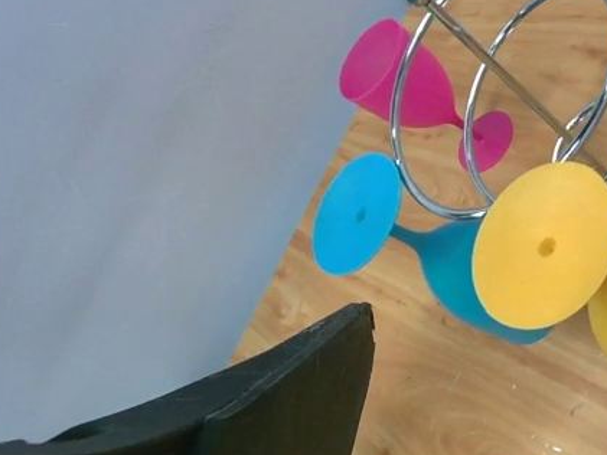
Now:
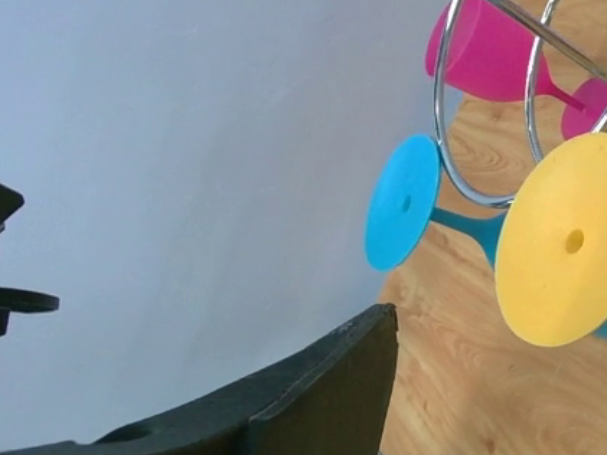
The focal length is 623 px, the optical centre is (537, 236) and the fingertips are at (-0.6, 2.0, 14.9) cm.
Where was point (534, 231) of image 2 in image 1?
[509, 237]
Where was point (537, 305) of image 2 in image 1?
[515, 298]
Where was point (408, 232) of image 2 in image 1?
[366, 240]
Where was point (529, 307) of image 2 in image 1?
[508, 300]
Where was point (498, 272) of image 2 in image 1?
[475, 271]
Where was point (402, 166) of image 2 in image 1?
[357, 180]
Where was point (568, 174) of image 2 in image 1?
[544, 191]
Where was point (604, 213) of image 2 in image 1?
[576, 224]
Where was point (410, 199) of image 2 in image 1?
[364, 211]
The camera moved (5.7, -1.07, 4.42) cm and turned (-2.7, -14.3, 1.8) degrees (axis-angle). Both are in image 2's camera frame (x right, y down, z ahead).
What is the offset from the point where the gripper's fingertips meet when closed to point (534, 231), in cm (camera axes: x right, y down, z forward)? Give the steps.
In image 1: (509, 237)
Lens distortion: small
Without the rotation = (509, 237) rotated by (2.7, 14.3, -1.8) degrees = (666, 206)
Parallax in x = 666 - 534 = 132 px
Pixels from centre = 666 - 537 = 129 px
Depth = (focal length · move right - pixels from centre · move ahead) / parallax = (623 · 5.7 - 129 · 4.42) / 132 = (3551.1 - 570.18) / 132 = 2980.92 / 132 = 22.6 cm
Right of the camera = (x - centre x) · depth / focal length = (534 - 537) · 22.6 / 623 = -0.1 cm
Down from the camera = (y - centre y) · depth / focal length = (231 - 236) · 22.6 / 623 = -0.2 cm
Offset = (right, down, depth) - fingertips = (-0.1, -0.2, 22.6) - (-0.6, 2.0, 14.9) = (0.5, -2.2, 7.7) cm
Between the fingers? no
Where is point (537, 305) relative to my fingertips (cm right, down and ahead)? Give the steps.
In image 1: (515, 298)
Lens distortion: small
Without the rotation = (515, 298) rotated by (2.7, 14.3, -1.8) degrees = (674, 268)
Parallax in x = 674 - 537 = 137 px
Pixels from centre = 674 - 537 = 137 px
Depth = (focal length · move right - pixels from centre · move ahead) / parallax = (623 · 5.7 - 137 · 4.42) / 137 = (3551.1 - 605.54) / 137 = 2945.56 / 137 = 21.5 cm
Right of the camera = (x - centre x) · depth / focal length = (537 - 537) · 21.5 / 623 = 0.0 cm
Down from the camera = (y - centre y) · depth / focal length = (305 - 236) · 21.5 / 623 = 2.4 cm
Offset = (right, down, depth) - fingertips = (0.0, 2.4, 21.5) - (-0.6, 2.0, 14.9) = (0.6, 0.4, 6.6) cm
Between the fingers? no
